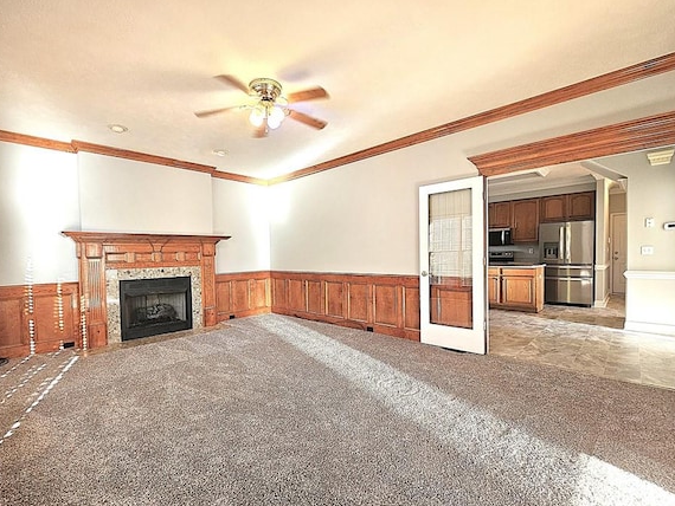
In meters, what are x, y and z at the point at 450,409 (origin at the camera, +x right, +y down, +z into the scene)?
(0.82, 1.14, 2.44)

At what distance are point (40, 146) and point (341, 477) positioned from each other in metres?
5.04

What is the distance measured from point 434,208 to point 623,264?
289 inches

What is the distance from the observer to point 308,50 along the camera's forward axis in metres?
2.42

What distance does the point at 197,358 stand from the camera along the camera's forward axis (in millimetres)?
3649

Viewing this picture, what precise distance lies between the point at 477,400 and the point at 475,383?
36cm

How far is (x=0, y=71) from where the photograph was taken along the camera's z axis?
2.55m

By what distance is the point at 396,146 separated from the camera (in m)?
4.51

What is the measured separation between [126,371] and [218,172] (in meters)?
3.60

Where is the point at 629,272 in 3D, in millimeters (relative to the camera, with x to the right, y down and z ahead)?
(4312, 296, 5119)

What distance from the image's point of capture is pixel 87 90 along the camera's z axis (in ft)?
9.48

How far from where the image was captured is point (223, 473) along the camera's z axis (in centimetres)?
170

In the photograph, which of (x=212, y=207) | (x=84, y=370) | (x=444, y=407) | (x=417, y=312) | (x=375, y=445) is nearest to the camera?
(x=375, y=445)

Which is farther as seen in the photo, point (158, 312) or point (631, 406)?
point (158, 312)

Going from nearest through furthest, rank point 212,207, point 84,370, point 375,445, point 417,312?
1. point 375,445
2. point 84,370
3. point 417,312
4. point 212,207

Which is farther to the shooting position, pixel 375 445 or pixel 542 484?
pixel 375 445

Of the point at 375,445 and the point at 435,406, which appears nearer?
the point at 375,445

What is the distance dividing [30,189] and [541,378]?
600cm

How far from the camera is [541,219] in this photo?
7.59 metres

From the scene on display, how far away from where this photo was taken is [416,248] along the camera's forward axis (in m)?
4.42

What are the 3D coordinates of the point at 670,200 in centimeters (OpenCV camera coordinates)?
(462, -73, 485)

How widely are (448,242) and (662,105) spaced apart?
210 cm

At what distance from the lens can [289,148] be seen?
15.2ft
